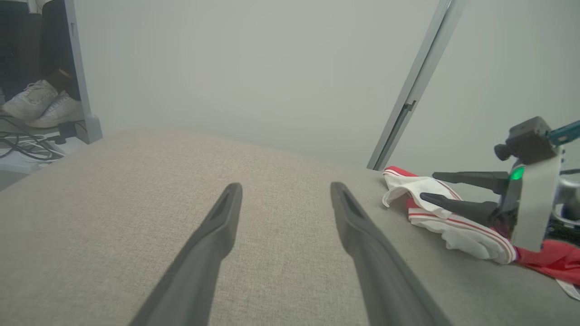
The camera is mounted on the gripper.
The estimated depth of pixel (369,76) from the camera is 25.9 in.
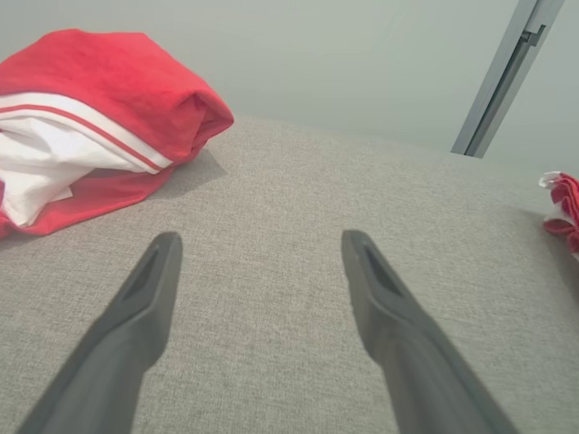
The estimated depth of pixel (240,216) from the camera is 11.3 in.
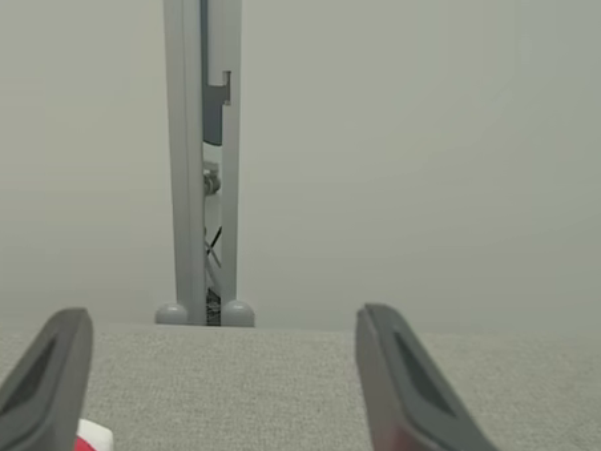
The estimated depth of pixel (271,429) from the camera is 13.1 in.
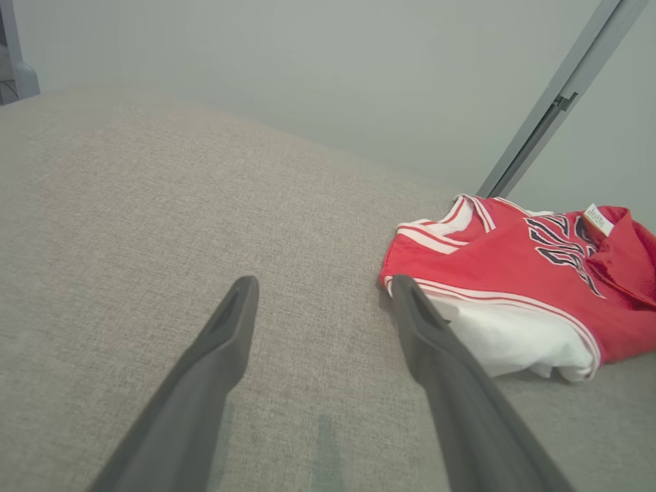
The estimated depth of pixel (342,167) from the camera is 14.4 in.
